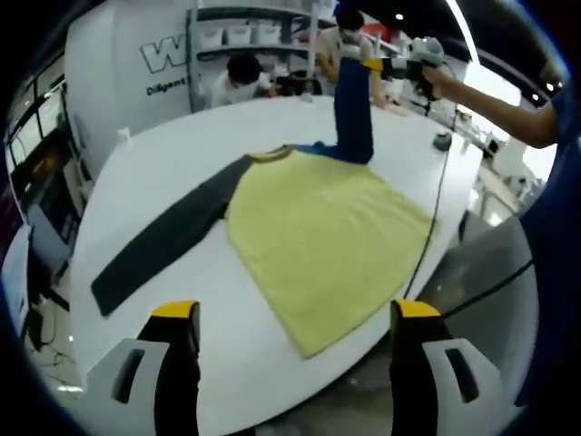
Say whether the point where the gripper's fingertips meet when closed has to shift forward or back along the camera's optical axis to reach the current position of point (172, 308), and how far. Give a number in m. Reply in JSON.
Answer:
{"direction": "back", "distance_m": 0.043}

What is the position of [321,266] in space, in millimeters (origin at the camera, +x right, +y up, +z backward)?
(38, -67, -268)

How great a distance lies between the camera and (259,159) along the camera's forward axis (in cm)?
45.7

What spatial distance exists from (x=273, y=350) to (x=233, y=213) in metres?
0.227

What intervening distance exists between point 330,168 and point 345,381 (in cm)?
42.8

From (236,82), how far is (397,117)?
3.604ft

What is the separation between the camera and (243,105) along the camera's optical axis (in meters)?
0.924

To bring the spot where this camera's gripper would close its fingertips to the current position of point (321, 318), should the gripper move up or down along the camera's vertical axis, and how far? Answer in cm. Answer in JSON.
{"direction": "down", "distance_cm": 7.2}

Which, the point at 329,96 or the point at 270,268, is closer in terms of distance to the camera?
the point at 270,268

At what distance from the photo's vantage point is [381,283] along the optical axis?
0.821ft

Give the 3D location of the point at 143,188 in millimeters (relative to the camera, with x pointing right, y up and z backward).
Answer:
(-384, 78, -375)

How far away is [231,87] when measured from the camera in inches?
41.19

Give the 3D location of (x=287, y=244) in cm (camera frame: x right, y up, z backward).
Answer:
(-1.2, -3.8, -29.1)

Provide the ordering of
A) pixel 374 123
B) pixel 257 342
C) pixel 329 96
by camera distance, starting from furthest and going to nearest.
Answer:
pixel 329 96 → pixel 374 123 → pixel 257 342

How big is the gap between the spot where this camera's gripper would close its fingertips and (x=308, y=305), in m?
0.119

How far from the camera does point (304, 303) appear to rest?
22.8 centimetres

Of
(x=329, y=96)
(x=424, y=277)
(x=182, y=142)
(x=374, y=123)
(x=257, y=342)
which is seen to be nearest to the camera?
(x=257, y=342)

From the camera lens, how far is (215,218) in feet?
1.045

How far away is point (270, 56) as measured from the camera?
6.766 feet

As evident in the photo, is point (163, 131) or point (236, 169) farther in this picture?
point (163, 131)

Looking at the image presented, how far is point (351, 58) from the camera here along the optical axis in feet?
1.030

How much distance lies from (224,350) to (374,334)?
0.603 feet

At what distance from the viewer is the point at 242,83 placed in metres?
0.980

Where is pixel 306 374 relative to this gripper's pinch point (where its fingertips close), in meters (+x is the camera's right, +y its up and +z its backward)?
(0.015, -0.123, -0.041)

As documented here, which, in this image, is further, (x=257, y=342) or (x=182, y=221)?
(x=182, y=221)

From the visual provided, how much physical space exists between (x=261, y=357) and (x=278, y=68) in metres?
2.881

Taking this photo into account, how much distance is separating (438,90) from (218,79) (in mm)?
1345
